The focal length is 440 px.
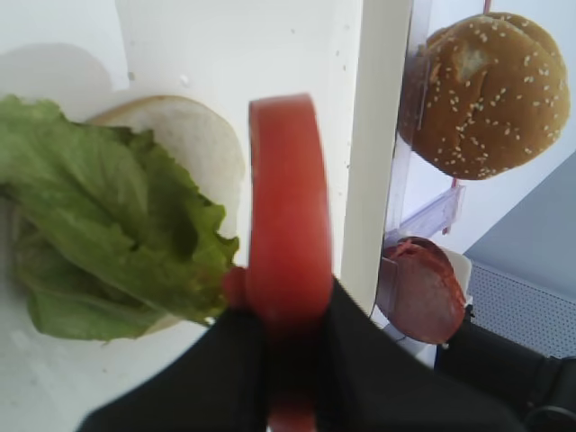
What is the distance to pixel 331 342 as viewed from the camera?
3.11 inches

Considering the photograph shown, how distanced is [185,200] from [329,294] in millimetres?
74

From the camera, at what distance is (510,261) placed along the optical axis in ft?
6.517

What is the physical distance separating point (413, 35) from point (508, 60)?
5.0cm

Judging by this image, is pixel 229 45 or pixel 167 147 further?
pixel 229 45

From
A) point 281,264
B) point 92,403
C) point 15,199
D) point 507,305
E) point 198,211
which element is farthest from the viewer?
point 507,305

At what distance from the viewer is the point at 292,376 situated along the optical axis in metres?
0.096

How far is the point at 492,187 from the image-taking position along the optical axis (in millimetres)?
533

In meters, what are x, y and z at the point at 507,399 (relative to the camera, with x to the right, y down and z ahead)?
(0.205, 0.192, 0.419)

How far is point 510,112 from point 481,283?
179.9cm

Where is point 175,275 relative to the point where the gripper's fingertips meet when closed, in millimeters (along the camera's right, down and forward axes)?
(-32, -6, 1)

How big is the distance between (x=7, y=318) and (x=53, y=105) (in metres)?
0.070

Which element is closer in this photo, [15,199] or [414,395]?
[414,395]

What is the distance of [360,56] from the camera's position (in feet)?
0.806

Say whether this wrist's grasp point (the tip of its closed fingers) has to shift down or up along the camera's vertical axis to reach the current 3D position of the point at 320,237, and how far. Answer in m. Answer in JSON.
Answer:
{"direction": "up", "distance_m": 0.020}

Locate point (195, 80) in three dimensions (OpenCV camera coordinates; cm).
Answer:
(-3.6, -4.4, 16.9)

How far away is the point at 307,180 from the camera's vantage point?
0.290ft

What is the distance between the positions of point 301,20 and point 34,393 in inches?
7.25

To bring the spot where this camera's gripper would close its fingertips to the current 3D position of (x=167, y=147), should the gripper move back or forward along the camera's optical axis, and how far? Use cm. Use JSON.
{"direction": "forward", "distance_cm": 3.2}

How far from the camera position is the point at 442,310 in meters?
0.281

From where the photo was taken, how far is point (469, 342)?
17.88 inches

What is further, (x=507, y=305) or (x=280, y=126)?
(x=507, y=305)

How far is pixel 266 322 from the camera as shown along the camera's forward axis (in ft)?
0.287

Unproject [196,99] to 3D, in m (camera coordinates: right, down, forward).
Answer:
(-0.036, -0.037, 0.172)

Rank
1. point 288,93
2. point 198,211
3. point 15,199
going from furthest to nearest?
point 288,93
point 198,211
point 15,199

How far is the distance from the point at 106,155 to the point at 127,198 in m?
0.014

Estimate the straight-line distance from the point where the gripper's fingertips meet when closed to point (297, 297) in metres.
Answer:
0.035
